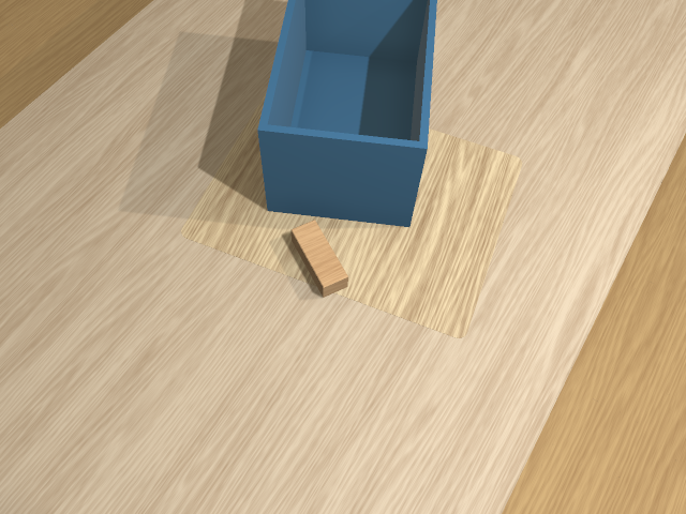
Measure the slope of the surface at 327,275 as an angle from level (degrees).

0 degrees.

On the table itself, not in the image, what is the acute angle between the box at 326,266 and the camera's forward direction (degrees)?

30 degrees.

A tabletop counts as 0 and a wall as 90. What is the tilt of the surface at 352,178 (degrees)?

90 degrees.

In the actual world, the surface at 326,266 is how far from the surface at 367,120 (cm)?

22.1 cm.

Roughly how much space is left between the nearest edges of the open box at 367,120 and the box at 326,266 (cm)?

1.9 cm.

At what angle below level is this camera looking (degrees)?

60 degrees.

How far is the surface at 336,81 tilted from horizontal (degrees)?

0 degrees.

